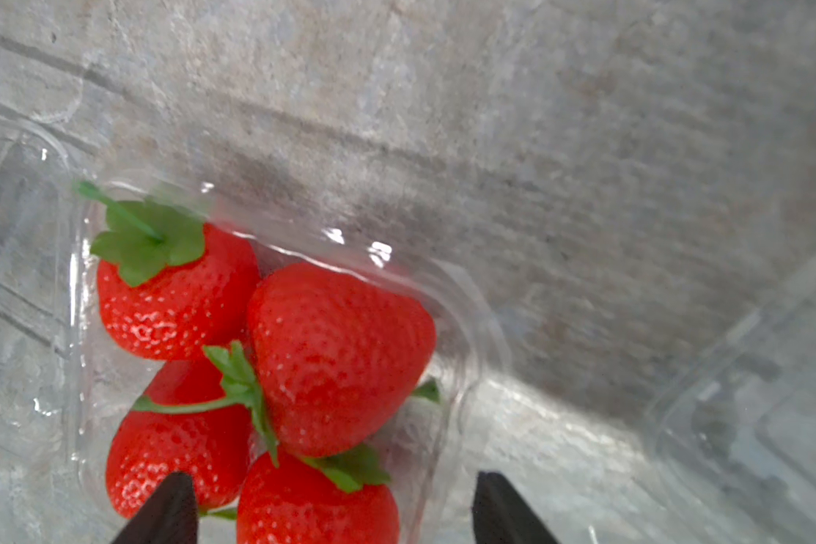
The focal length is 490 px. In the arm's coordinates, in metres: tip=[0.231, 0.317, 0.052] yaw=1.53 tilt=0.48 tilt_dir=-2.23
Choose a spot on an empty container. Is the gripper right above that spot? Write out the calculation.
Empty container: pixel (811, 425)
Where the gripper would land: (375, 445)
Offset right in the image ≈ 0.084 m
Offset up in the image ≈ 0.012 m
Image right, in the arm's axes = (cos(yaw), sin(yaw)) = (cos(1.53), sin(1.53)) = (0.041, 0.999)
Image up, in the arm's axes = (-sin(yaw), cos(yaw)) = (-0.999, 0.041)
Move = offset right × image right + offset up × image up = 0.084 × (0.041, 0.999) + 0.012 × (-0.999, 0.041) = (-0.009, 0.084) m
New position = tip + move = (0.231, 0.317) + (-0.009, 0.084) = (0.222, 0.401) m
Length of the move = √((-0.009)² + 0.084²) = 0.084 m
Lined up (within 0.02 m)? 0.084 ≥ 0.02, so no
